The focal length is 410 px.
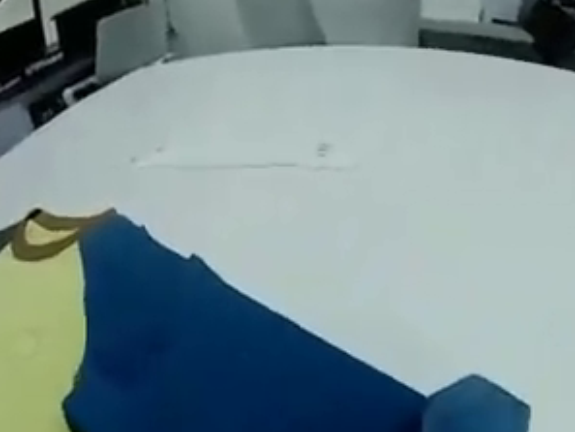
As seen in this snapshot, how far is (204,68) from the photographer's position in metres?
0.868

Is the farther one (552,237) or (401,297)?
(552,237)

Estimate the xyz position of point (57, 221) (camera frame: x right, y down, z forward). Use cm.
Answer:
(-23.2, -0.6, 36.4)

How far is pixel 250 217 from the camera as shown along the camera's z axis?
0.313 metres

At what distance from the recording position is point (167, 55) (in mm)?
2023

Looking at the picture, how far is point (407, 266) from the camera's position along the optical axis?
0.795 feet

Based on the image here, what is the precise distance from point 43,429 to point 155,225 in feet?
0.605

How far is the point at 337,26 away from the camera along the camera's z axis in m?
2.367

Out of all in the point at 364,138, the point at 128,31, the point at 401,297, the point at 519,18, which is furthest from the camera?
the point at 128,31

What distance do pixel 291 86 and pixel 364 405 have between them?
53.6 cm

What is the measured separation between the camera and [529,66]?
0.715 m

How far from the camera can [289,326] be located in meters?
0.211

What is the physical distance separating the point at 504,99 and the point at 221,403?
0.537 metres

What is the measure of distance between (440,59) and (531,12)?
1461 millimetres

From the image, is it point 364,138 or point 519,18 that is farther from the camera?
point 519,18

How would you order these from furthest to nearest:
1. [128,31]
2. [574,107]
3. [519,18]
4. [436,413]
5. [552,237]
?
[128,31] > [519,18] > [574,107] > [552,237] > [436,413]

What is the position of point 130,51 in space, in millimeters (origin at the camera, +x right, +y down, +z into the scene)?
(-912, -943, 2059)

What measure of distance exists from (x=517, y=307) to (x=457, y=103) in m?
0.370

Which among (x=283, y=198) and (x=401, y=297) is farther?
(x=283, y=198)

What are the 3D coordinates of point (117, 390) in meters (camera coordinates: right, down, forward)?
(-0.096, 0.085, 0.191)

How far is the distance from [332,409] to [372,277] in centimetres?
9.3

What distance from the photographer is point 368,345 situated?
196 mm

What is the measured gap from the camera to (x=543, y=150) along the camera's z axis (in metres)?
0.367
